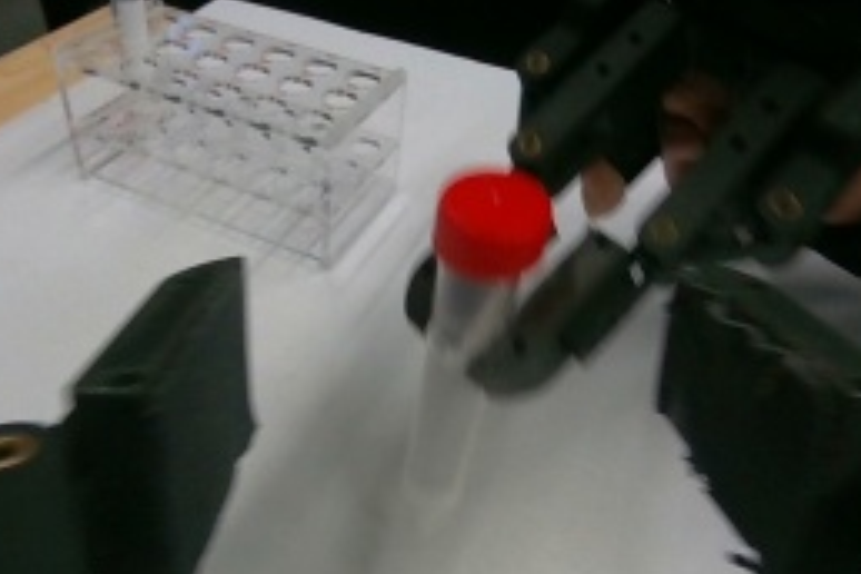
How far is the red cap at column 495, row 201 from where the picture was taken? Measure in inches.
The red cap at column 495, row 201 sits about 5.4in away.

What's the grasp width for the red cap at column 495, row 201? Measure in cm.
The red cap at column 495, row 201: about 2.1cm.

